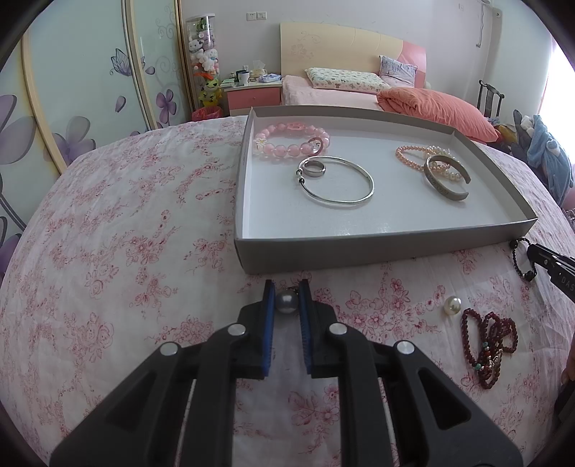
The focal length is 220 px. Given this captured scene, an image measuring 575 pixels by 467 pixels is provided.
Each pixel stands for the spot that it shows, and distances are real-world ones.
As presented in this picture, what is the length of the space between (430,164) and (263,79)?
1.798m

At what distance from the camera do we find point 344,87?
1.365 m

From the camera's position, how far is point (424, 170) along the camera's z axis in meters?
0.203

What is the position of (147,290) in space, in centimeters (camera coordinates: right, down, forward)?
(-9.5, 3.8, 12.6)

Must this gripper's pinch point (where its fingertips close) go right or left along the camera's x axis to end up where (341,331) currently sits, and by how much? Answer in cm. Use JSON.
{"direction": "right", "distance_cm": 2.0}

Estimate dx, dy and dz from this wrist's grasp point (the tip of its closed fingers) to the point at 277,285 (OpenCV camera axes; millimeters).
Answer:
(-5, -4, 1)

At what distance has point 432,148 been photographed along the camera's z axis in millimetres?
240

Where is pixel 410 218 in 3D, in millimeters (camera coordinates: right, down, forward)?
(105, -14, 166)

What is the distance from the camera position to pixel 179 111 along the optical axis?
152.1 cm

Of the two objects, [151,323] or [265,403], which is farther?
[151,323]

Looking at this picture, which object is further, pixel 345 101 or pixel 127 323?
pixel 345 101

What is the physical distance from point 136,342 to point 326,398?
4.57 inches

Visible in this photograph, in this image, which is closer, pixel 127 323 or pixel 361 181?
pixel 127 323

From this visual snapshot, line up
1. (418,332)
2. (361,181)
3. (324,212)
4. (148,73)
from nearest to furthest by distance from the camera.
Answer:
(418,332) → (324,212) → (361,181) → (148,73)

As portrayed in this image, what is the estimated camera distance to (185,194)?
0.186 meters

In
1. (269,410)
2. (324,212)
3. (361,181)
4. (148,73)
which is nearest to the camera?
(269,410)

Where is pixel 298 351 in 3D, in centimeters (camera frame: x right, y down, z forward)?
(0.6, 6.2, 10.6)

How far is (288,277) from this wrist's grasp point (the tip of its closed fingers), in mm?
10

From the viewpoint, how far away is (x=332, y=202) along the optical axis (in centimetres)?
17.4

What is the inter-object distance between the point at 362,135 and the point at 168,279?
266mm

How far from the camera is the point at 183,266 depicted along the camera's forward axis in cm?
13.9

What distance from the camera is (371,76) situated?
1446 mm

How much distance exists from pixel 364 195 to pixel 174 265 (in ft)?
0.531

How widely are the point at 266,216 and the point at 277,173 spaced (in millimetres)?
56

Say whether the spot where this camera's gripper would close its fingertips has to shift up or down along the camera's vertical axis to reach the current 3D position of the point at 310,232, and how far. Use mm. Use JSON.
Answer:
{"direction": "up", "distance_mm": 36}

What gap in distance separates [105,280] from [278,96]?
1828 millimetres

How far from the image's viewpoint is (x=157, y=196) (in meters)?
0.187
